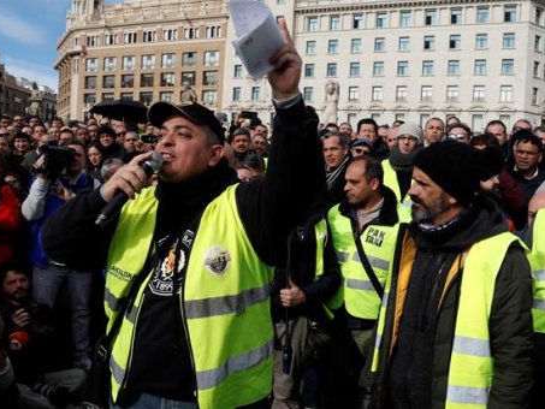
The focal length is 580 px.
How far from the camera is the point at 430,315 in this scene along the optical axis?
9.48 feet

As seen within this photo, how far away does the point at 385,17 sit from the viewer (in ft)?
214

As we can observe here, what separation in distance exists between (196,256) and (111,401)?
793 millimetres

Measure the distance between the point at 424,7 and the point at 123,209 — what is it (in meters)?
67.5

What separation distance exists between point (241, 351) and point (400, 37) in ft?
218

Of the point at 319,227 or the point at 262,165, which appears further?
the point at 262,165

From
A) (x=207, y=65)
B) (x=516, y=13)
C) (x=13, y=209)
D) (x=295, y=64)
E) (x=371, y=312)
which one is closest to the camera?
(x=295, y=64)

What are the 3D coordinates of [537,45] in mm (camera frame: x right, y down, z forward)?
(27534, -16602, 59292)

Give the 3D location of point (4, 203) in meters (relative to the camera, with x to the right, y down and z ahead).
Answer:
(-2.71, -0.01, 6.10)

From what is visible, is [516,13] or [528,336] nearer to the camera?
[528,336]

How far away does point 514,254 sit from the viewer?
282 cm

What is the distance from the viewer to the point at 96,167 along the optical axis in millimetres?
8614

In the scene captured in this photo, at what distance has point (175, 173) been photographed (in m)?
2.52

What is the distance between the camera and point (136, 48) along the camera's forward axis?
3199 inches

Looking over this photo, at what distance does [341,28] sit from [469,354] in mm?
67663

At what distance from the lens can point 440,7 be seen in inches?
2489

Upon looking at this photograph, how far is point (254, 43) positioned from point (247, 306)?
1114 mm

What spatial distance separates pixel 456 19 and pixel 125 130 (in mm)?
59249

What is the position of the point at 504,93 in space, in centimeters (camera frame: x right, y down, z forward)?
(2365, -1135, 5825)

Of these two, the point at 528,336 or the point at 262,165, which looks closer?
the point at 528,336

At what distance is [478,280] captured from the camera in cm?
277

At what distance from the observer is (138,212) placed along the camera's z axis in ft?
8.69

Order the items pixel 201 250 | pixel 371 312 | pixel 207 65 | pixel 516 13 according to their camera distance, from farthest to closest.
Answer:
pixel 207 65, pixel 516 13, pixel 371 312, pixel 201 250
